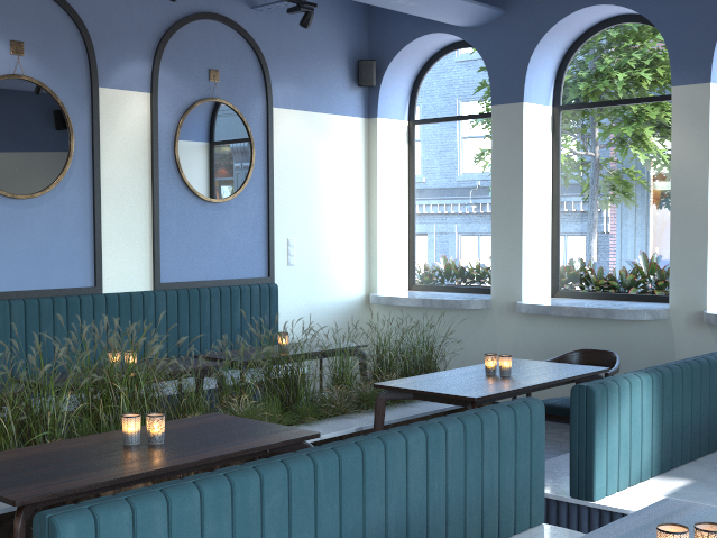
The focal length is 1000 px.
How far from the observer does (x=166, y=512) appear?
8.37 ft

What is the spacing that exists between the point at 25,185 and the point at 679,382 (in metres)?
4.50

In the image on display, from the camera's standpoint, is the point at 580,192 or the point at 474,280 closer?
the point at 580,192

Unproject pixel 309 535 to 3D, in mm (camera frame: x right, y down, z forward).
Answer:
(-147, 792, 2951)

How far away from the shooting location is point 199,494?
263cm

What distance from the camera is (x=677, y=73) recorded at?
7607 mm

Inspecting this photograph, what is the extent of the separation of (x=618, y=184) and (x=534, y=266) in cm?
98

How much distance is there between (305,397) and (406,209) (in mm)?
4190

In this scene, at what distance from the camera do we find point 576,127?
8.73m

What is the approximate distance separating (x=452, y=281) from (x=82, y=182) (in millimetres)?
3871

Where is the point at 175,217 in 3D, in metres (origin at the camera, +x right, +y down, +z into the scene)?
(-1.46, -0.41, 7.89)

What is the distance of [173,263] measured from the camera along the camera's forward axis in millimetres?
7879

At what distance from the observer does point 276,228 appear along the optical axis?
8.73 m

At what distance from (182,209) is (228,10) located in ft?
5.67

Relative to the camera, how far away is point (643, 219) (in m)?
8.35

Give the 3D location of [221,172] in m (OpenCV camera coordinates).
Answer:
(-1.14, -0.80, 8.22)

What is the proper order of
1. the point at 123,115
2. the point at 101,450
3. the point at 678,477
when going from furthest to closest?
the point at 123,115
the point at 678,477
the point at 101,450

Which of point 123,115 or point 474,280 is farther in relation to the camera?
point 474,280

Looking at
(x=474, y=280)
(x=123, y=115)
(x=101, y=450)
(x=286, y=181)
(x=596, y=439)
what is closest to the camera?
(x=101, y=450)

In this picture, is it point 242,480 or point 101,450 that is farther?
point 101,450

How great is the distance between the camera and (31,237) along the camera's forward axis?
6.93 m

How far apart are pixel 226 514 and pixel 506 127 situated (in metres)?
6.41

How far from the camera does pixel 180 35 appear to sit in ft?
25.9
